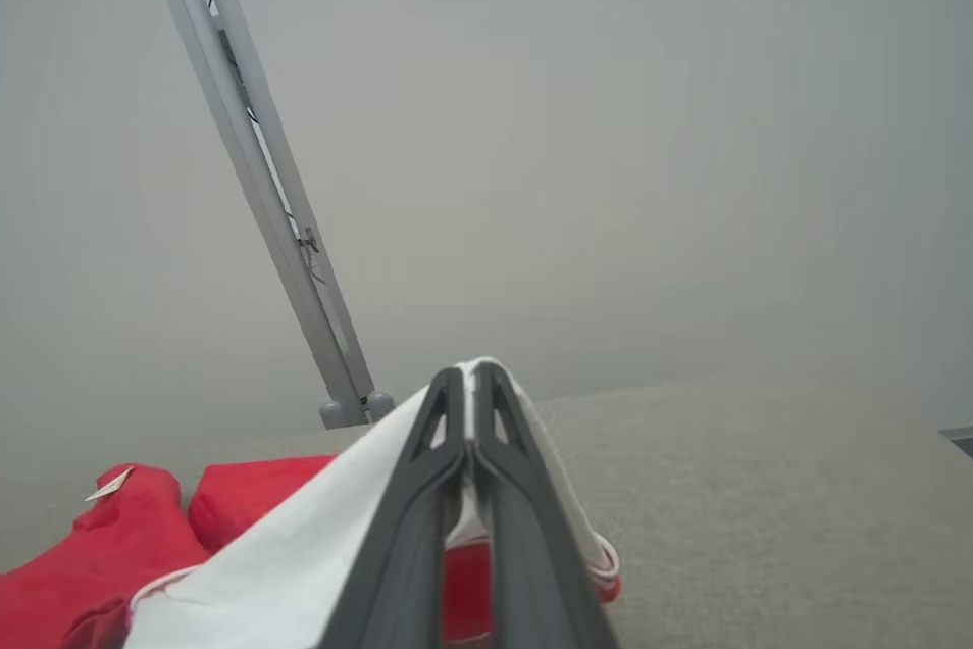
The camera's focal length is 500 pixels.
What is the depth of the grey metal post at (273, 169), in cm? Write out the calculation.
Actual span ≈ 7.4 cm
Edge pixels: (241, 182), (294, 162)
Span in pixels = √((294 − 241)² + (182 − 162)²) = 57 px
Depth = focal length × actual span ÷ span in pixels = 500 × 7.4 ÷ 57 = 64.9 cm
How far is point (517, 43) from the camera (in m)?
0.546
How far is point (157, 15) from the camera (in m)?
0.561
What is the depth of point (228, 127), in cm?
61.0
